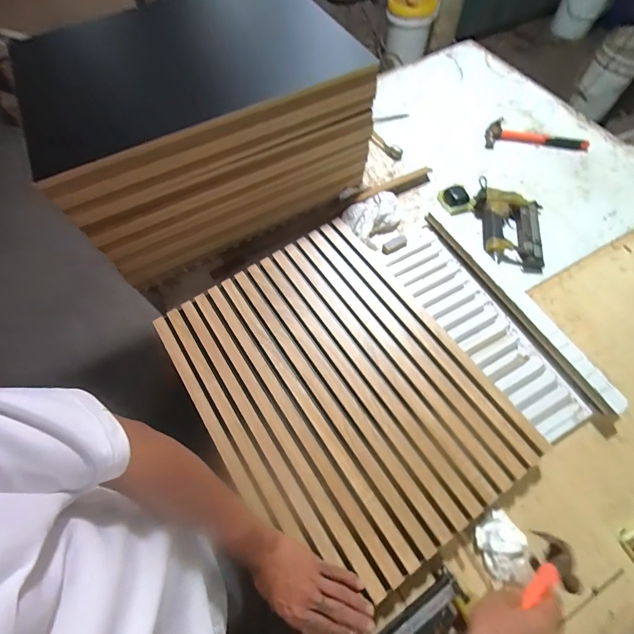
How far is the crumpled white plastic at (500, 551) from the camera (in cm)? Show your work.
Edge pixels: (490, 510), (523, 584)
Physical size: about 12.1 cm
Size in the image = sqrt((523 - 490)^2 + (584 - 510)^2) = 81 px
Focal length: about 340 px
Distance = focal length * physical size / size in the image = 340 * 12.1 / 81 = 50.8 cm
